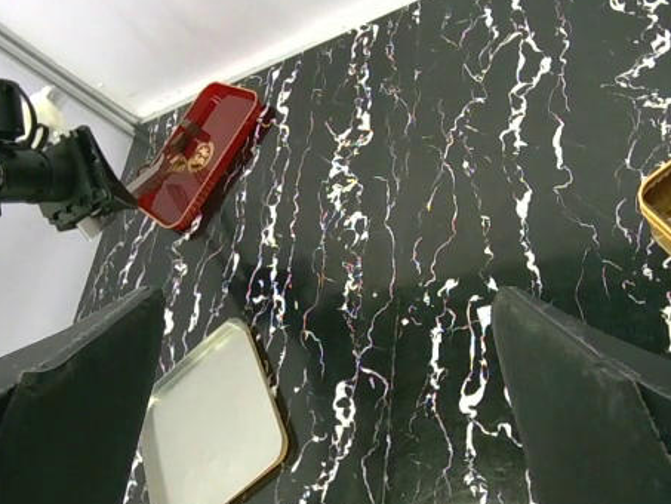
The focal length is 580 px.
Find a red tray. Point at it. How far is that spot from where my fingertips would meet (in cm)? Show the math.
Where the fingertips would meet: at (326, 300), depth ≈ 14.9 cm
Red tray: at (174, 184), depth ≈ 90.9 cm
Ahead = object depth - fingertip depth = 90.9 - 14.9 = 76.0 cm
Right of the fingertips ≈ -24.8 cm
Down from the fingertips ≈ -8.2 cm
Distance = √(ahead² + right² + down²) = √(76.0² + (-24.8)² + (-8.2)²) = 80.4 cm
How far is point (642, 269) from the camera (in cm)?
45.0
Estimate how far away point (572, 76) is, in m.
0.569
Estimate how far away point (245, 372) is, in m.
0.642
